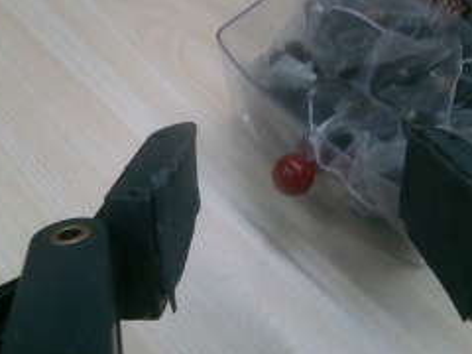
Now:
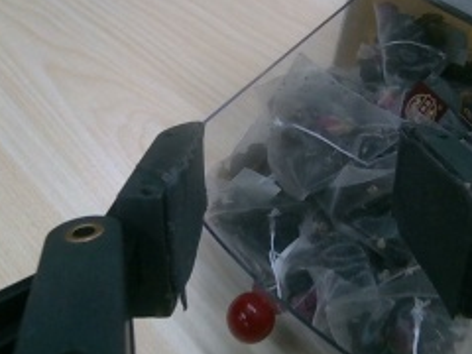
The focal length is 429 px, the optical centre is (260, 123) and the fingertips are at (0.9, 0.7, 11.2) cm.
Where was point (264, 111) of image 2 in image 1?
[300, 7]
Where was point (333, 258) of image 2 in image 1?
[369, 125]
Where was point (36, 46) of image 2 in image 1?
out of view
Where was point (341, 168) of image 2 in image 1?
[376, 46]
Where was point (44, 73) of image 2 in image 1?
out of view
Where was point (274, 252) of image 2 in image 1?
[312, 127]
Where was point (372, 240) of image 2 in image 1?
[403, 114]
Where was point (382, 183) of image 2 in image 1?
[411, 65]
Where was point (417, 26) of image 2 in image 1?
out of view
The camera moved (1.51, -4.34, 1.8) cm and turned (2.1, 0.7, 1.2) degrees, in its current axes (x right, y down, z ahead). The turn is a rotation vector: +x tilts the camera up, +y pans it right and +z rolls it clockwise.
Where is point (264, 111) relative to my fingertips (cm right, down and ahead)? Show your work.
Same point in image 1: (300, 7)
Lens distortion: small
Without the rotation = (300, 7) rotated by (-2.1, -0.7, -1.2) degrees = (292, 23)
Shift in y = 23 − 111 = -88 px
Pixels from centre = 23 − 123 = -100 px
Depth = (focal length × move down − pixels from centre × move ahead) ÷ shift = (429 × (-4.34) − (-100) × 1.8) ÷ (-88) = (-1861.86 − (-180)) ÷ (-88) = -1681.86 ÷ (-88) = 19.1 cm
Right of the camera = (x − centre x) × depth ÷ focal length = (264 − 260) × 19.1 ÷ 429 = 0.2 cm
Down from the camera = (y − centre y) × depth ÷ focal length = (111 − 123) × 19.1 ÷ 429 = -0.5 cm
From the fingertips = (right, down, depth) − fingertips = (0.2, -0.5, 19.1) − (0.9, 0.7, 11.2) = (-0.7, -1.2, 7.9) cm
Would the fingertips close on that exact spot? no
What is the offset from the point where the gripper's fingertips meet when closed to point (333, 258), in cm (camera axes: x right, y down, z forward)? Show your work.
Same point in image 1: (369, 125)
Lens distortion: small
Without the rotation = (369, 125) rotated by (-2.1, -0.7, -1.2) degrees = (364, 138)
Shift in y = 138 − 258 = -120 px
Pixels from centre = 138 − 123 = 15 px
Depth = (focal length × move down − pixels from centre × move ahead) ÷ shift = (429 × (-4.34) − 15 × 1.8) ÷ (-120) = (-1861.86 − 27) ÷ (-120) = -1888.86 ÷ (-120) = 15.7 cm
Right of the camera = (x − centre x) × depth ÷ focal length = (333 − 260) × 15.7 ÷ 429 = 2.7 cm
Down from the camera = (y − centre y) × depth ÷ focal length = (258 − 123) × 15.7 ÷ 429 = 4.9 cm
From the fingertips = (right, down, depth) − fingertips = (2.7, 4.9, 15.7) − (0.9, 0.7, 11.2) = (1.8, 4.2, 4.5) cm
Would the fingertips close on that exact spot? no
